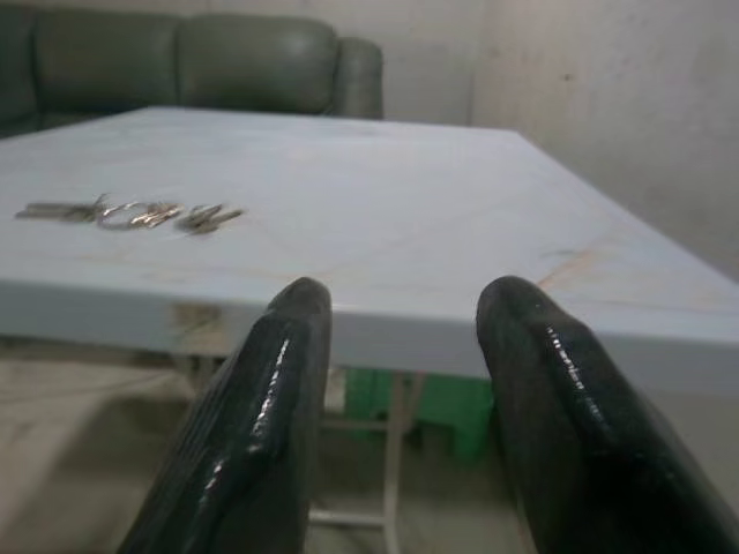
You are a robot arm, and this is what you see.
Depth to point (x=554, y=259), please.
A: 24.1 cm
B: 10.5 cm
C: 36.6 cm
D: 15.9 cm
C
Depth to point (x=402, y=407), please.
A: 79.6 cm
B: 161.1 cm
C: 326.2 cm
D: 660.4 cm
A
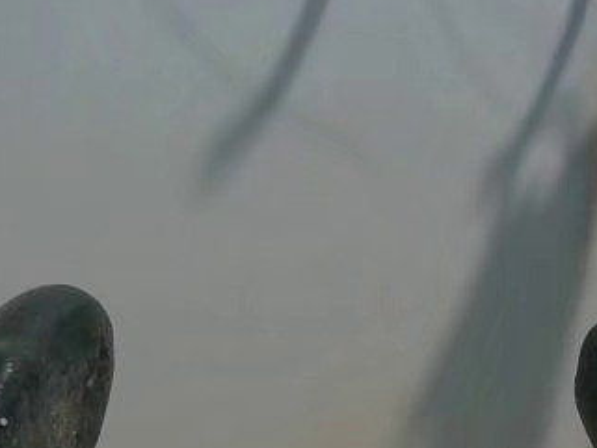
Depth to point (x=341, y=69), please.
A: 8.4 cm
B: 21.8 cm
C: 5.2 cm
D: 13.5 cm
D
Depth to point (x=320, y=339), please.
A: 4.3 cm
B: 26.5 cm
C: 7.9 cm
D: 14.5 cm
D
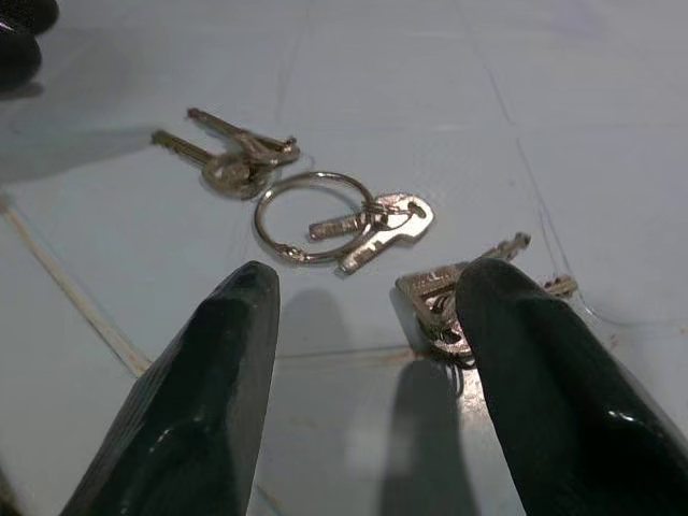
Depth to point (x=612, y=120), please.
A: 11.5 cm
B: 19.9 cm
B
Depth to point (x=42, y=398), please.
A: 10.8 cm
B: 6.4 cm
A
